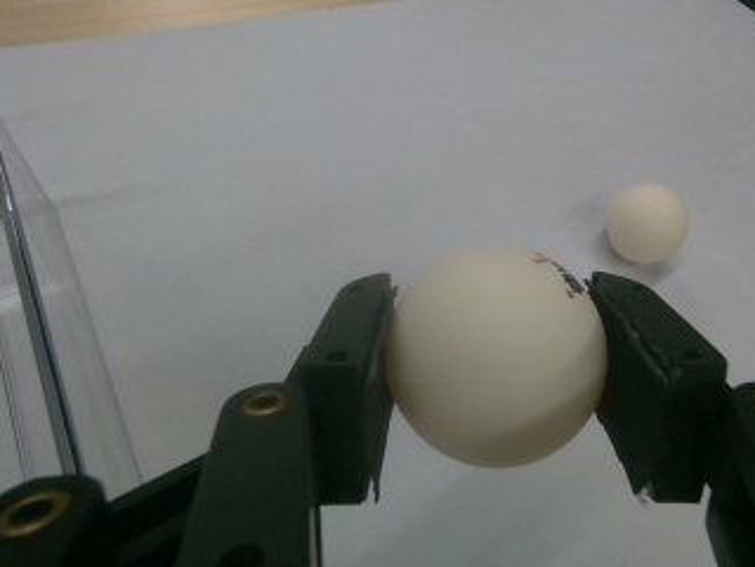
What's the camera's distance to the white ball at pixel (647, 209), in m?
Around 0.236 m.

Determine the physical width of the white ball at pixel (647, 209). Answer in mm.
I'd say 36 mm.

